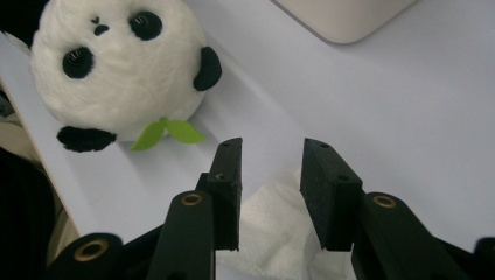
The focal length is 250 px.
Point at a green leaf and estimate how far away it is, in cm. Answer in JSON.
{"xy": [182, 131], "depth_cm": 20.3}
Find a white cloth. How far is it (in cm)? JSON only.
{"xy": [280, 253], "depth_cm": 19.0}
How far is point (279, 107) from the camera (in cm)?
24.5
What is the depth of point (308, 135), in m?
0.23
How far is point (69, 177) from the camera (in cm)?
24.8
